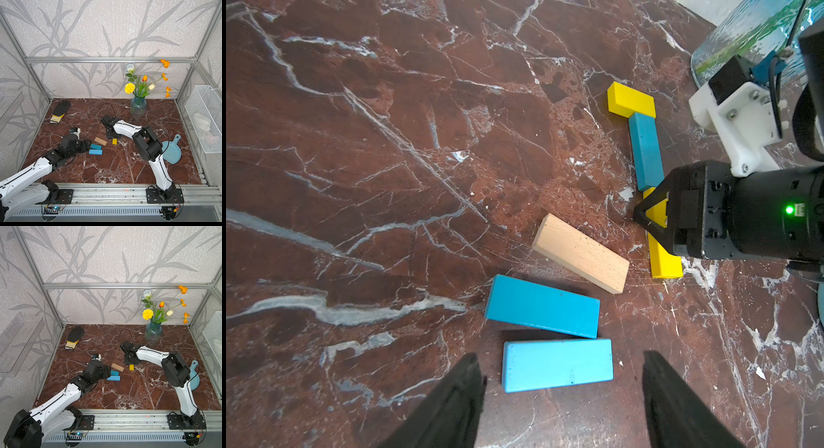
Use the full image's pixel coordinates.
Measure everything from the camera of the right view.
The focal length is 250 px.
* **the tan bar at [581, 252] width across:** 3.2cm
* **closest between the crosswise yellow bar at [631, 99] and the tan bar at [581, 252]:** The tan bar
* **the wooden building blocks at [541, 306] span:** 9.0cm
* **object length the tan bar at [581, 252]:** 9.1cm
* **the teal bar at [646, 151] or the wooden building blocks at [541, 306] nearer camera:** The wooden building blocks
